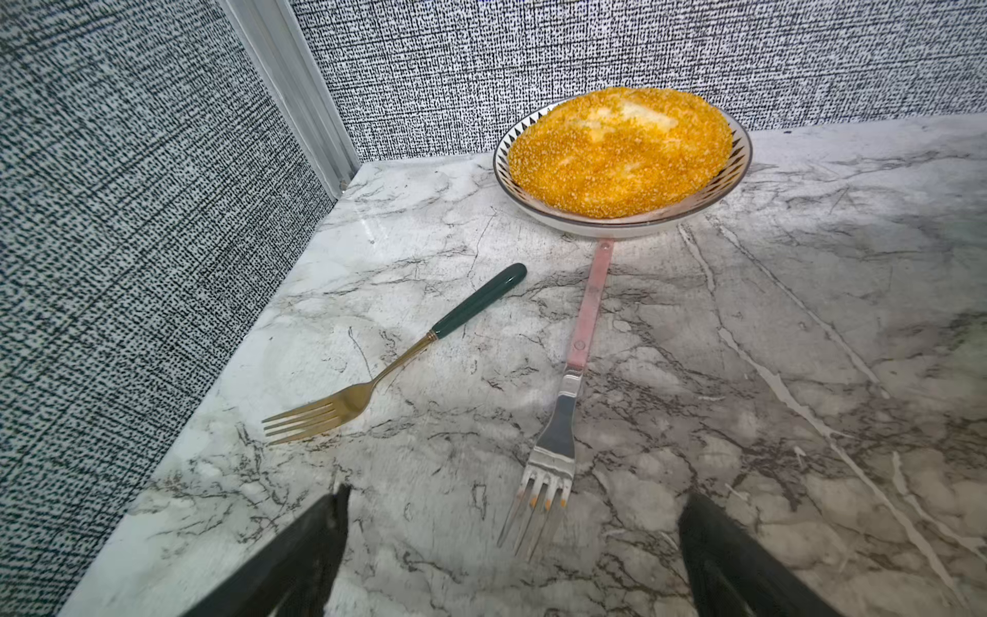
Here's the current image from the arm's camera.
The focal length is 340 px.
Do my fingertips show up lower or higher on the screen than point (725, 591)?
The fingertips are higher in the picture.
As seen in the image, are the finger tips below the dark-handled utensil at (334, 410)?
Yep.
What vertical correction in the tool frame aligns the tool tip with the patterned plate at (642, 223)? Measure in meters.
The TCP, moving up or down in the end effector's frame to center on the patterned plate at (642, 223), needs to go 0.035m up.
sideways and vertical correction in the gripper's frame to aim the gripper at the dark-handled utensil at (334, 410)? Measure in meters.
The sideways and vertical offset from the gripper's axis to the dark-handled utensil at (334, 410) is 0.105m left and 0.057m down.
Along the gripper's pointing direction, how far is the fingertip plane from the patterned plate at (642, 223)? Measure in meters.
The axial distance from the jaws to the patterned plate at (642, 223) is 0.166m.
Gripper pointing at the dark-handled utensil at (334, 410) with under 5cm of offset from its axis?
Nope.
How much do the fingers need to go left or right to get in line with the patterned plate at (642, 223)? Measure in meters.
The left-right offset of the patterned plate at (642, 223) with respect to the end effector is 0.091m right.
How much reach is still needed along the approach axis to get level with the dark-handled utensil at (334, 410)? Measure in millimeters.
The remaining forward travel before the fingers are even with the dark-handled utensil at (334, 410) is 102mm.
